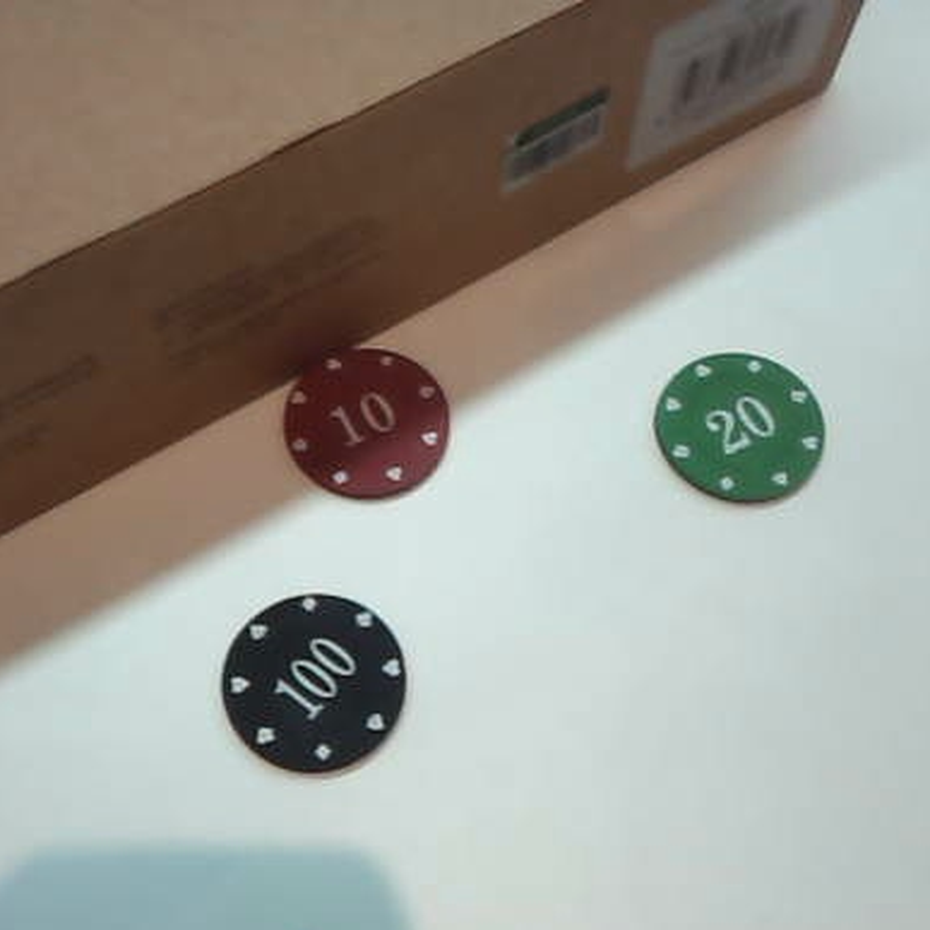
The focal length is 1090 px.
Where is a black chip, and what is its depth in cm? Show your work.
Location: (316, 666)
Edges: (249, 747), (379, 618)
Apparent size = √((379 − 249)² + (747 − 618)²) = 183 px
True size ≈ 3.8 cm
Depth = focal length × true size / apparent size = 1090 × 3.8 / 183 = 22.6 cm
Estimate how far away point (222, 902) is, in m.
0.211
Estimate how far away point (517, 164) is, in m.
0.238
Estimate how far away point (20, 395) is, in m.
0.207
